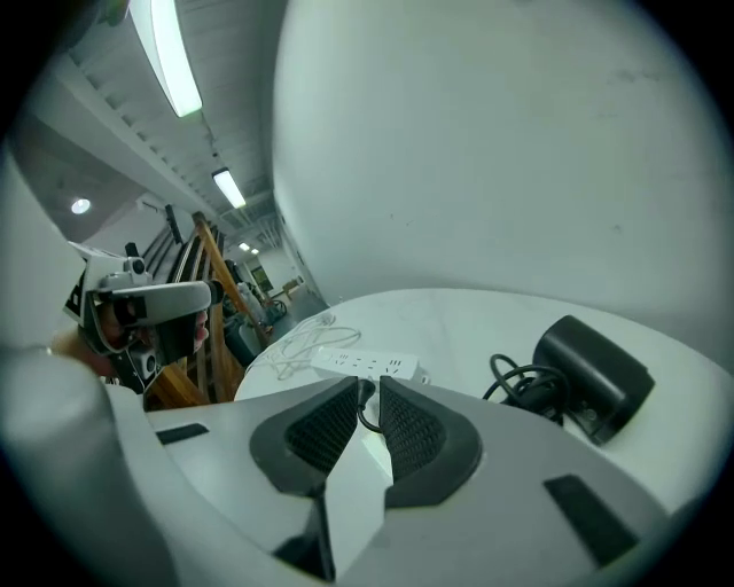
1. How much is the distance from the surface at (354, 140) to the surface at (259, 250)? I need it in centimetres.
around 418.0 centimeters
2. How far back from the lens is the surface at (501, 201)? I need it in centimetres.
around 23.5 centimeters
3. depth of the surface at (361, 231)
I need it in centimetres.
around 71.5 centimeters
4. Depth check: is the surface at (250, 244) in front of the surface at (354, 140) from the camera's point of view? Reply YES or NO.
NO
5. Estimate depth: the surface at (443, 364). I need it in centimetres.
around 22.7 centimeters
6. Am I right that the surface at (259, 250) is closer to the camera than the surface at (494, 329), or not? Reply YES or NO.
NO
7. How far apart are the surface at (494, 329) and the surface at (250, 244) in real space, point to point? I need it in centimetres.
around 462.5 centimeters
